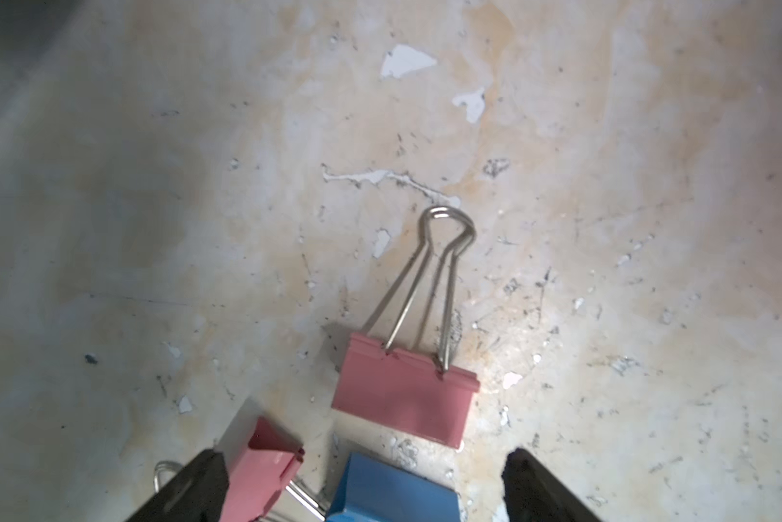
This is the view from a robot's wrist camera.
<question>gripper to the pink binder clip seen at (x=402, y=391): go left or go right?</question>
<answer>Right</answer>
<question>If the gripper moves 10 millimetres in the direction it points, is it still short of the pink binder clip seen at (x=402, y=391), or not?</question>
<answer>Yes</answer>
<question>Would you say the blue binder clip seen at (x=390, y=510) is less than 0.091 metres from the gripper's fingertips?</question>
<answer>Yes</answer>
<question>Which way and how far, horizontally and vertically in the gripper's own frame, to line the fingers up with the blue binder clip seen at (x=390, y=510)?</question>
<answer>Right by 8 millimetres; down by 44 millimetres</answer>
